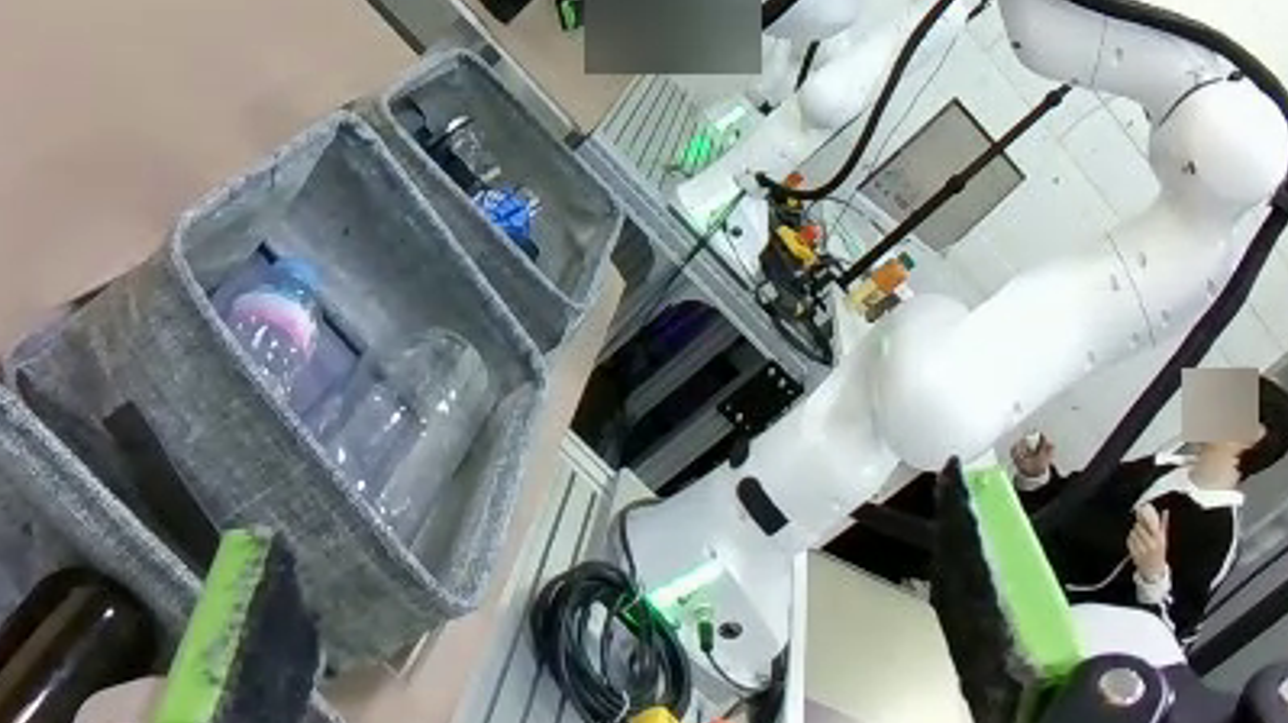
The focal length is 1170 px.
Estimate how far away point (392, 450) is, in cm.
69.3
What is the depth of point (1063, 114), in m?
3.34
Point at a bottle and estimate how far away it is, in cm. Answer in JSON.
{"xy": [272, 314], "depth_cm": 68.1}
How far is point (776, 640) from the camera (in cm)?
106.0
